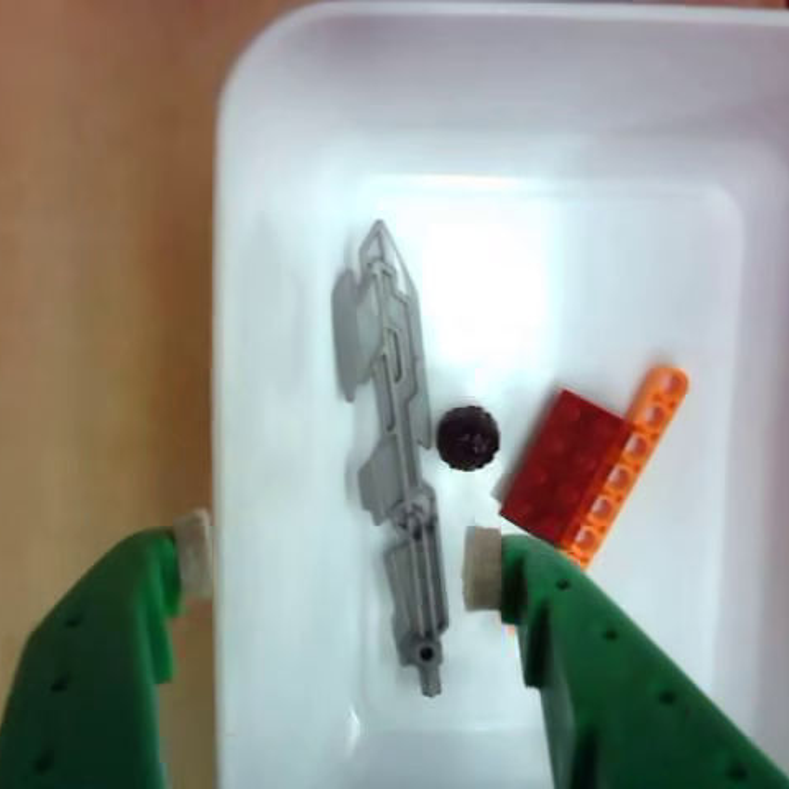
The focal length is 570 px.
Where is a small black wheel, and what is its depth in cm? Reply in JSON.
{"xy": [466, 439], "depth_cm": 19.2}
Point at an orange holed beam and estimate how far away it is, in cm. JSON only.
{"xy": [632, 462], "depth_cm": 19.5}
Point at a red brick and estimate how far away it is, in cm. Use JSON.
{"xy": [562, 467], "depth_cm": 19.5}
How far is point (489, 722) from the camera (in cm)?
21.3
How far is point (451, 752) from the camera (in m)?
0.212
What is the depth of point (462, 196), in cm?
19.0
